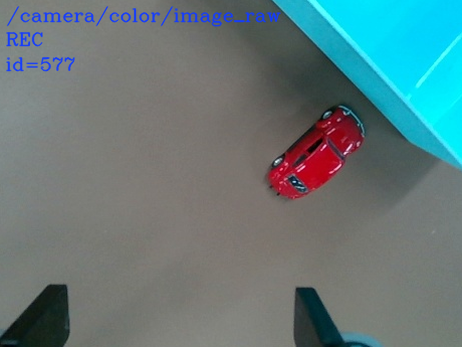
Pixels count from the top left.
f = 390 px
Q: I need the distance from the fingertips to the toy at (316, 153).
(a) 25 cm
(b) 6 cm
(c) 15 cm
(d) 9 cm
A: (a) 25 cm
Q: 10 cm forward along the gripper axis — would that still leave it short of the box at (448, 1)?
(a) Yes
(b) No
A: (a) Yes
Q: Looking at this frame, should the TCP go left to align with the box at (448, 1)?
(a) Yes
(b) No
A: (b) No
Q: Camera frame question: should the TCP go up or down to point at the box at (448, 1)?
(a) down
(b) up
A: (b) up
